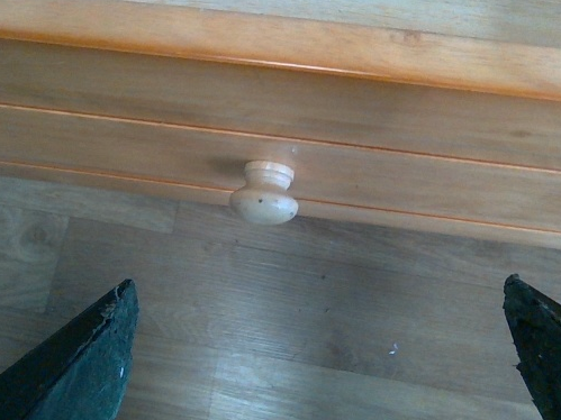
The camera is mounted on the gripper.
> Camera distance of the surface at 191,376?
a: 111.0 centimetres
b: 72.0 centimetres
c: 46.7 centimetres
c: 46.7 centimetres
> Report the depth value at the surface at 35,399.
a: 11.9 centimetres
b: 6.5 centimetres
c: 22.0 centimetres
b: 6.5 centimetres
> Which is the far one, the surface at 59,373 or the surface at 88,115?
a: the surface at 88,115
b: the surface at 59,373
a: the surface at 88,115
